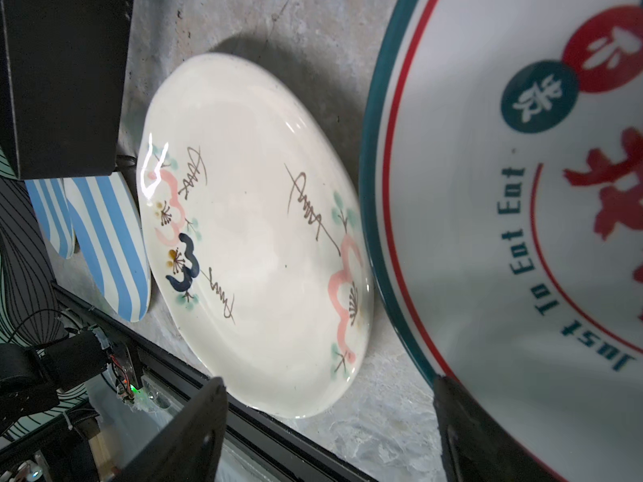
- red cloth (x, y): Red cloth not visible
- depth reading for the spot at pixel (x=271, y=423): 22.1 cm
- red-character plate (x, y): (x=538, y=208)
